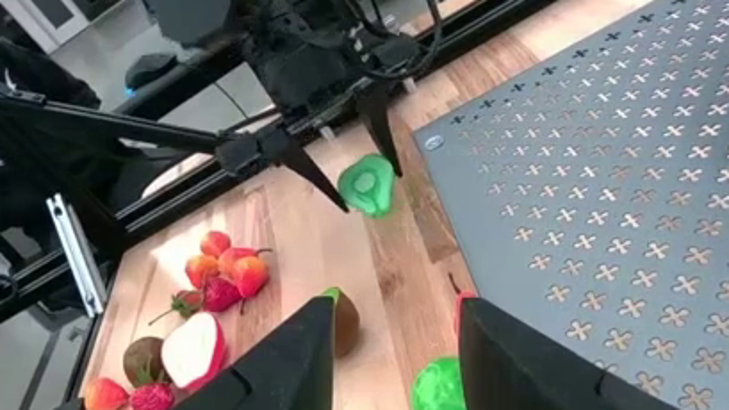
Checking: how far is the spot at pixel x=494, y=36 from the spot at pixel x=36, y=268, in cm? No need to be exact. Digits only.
67
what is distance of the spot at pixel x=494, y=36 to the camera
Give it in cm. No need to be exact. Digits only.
66
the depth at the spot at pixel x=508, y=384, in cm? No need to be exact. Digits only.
8
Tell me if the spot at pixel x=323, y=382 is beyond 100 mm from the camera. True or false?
false
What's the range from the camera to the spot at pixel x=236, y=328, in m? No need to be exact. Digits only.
0.50
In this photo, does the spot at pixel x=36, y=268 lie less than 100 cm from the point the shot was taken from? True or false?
true
